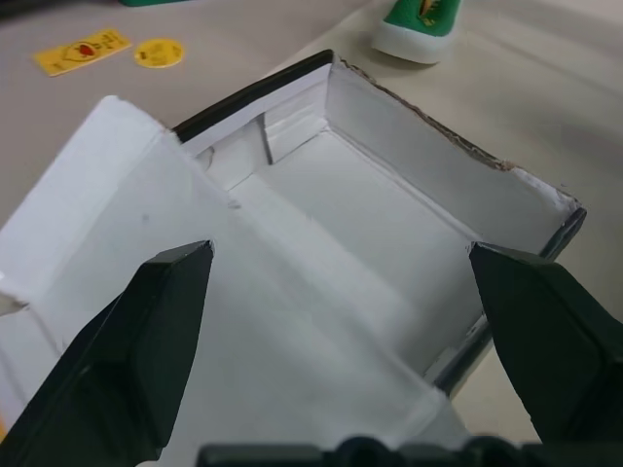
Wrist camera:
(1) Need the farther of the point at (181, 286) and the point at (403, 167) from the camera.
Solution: The point at (403, 167)
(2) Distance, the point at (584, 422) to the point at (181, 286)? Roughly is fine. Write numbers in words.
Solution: Eight centimetres
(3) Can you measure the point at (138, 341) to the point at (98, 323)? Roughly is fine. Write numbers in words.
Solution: One centimetre
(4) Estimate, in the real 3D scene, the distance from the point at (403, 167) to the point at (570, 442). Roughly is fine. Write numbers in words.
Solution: Twenty-one centimetres
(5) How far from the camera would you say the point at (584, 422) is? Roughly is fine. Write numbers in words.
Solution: Six centimetres
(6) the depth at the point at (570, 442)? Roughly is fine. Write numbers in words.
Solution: Seven centimetres
